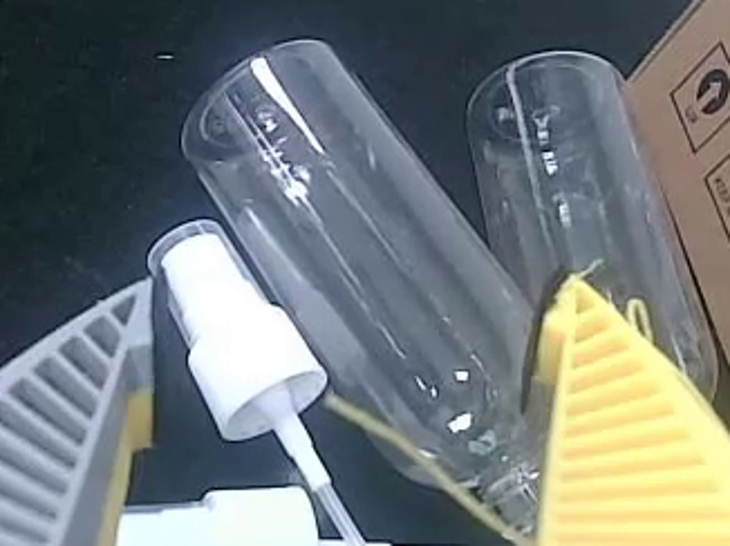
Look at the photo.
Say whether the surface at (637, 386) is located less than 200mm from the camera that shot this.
yep
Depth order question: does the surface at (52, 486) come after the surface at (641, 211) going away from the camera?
nope
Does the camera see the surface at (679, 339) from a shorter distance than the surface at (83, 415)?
nope
